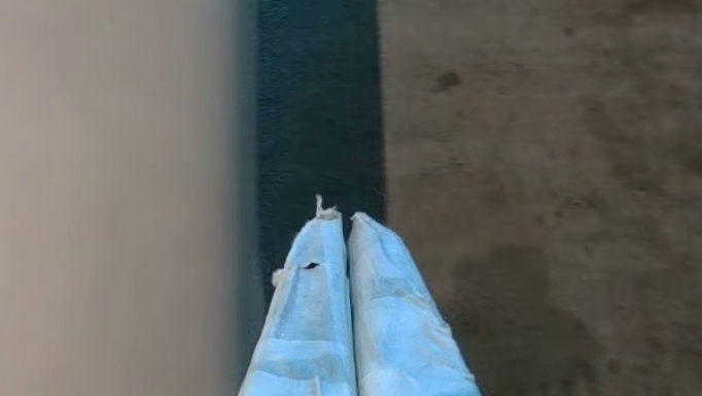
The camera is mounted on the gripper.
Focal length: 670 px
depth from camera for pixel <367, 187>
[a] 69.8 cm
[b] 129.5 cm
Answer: [a]
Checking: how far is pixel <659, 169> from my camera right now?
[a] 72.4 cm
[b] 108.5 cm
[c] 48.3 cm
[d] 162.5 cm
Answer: [a]
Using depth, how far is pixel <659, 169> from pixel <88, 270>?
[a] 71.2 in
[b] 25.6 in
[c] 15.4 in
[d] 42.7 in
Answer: [b]
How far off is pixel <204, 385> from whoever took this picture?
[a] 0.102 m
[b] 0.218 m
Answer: [b]
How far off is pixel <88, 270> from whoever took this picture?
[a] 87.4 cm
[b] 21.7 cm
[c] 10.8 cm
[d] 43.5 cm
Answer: [b]
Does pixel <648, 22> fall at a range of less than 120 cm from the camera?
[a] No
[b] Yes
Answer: [b]
